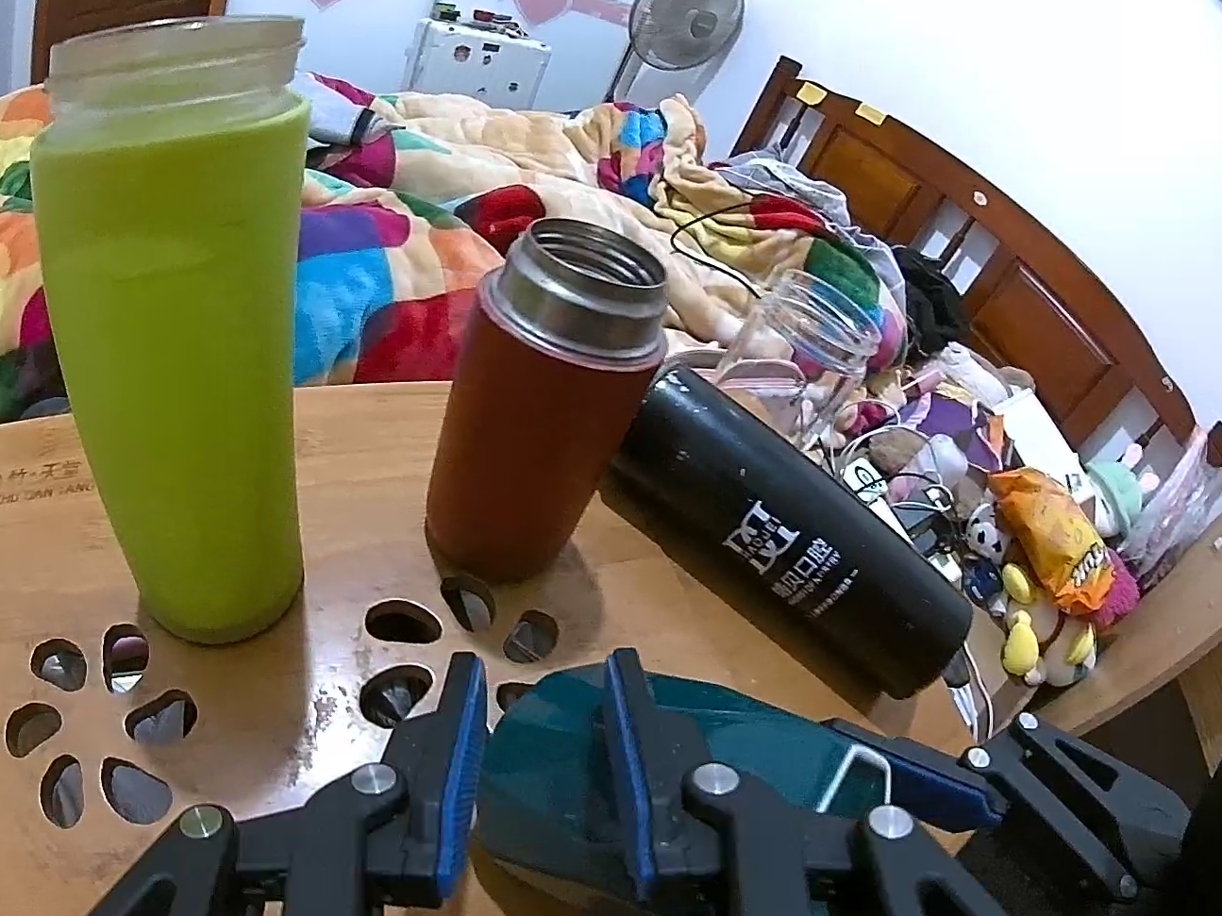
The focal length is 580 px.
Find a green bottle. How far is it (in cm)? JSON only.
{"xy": [173, 150], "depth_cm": 6.5}
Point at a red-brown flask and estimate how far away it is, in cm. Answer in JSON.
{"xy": [560, 355], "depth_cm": 14.9}
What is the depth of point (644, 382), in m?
0.167
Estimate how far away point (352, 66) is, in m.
1.428
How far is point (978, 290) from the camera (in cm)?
93.4
